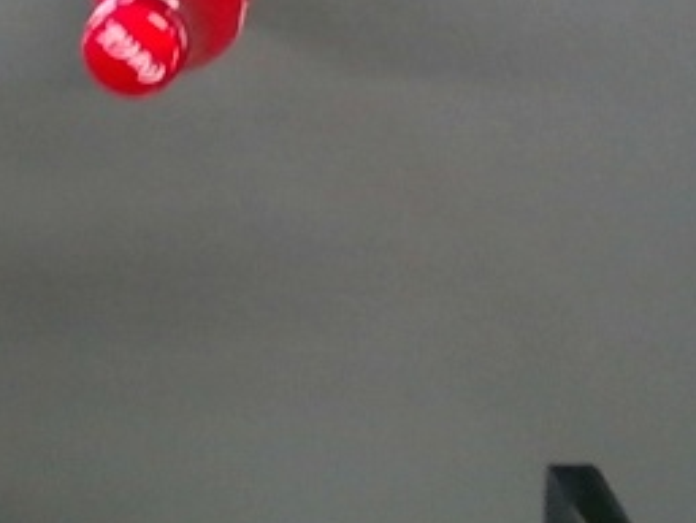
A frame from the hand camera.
| front-most of pixel (x=559, y=505), pixel (x=605, y=28) | Pixel (x=559, y=505). |
| pixel (x=150, y=42) distance from lens | 26.7 cm. |
| far object pixel (x=269, y=23) vs pixel (x=66, y=378) | Pixel (x=66, y=378). |
| camera-nearest of pixel (x=123, y=508) and pixel (x=591, y=55) | Pixel (x=591, y=55). |
